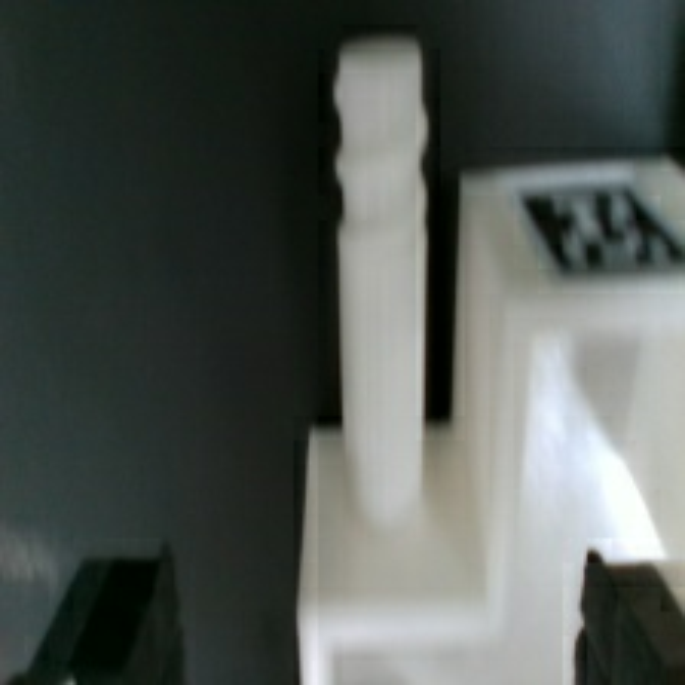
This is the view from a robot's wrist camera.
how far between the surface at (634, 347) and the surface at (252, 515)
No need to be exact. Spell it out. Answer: Eight centimetres
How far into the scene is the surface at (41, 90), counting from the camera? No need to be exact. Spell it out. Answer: Nine centimetres
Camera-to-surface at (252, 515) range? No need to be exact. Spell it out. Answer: Eleven centimetres
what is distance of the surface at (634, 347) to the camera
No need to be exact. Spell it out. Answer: Ten centimetres
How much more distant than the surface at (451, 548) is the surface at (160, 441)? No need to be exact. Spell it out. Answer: Two centimetres
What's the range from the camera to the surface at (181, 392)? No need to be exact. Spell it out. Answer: Ten centimetres
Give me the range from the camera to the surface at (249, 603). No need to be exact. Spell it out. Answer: Twelve centimetres
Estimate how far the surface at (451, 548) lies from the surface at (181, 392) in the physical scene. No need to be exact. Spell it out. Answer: Six centimetres
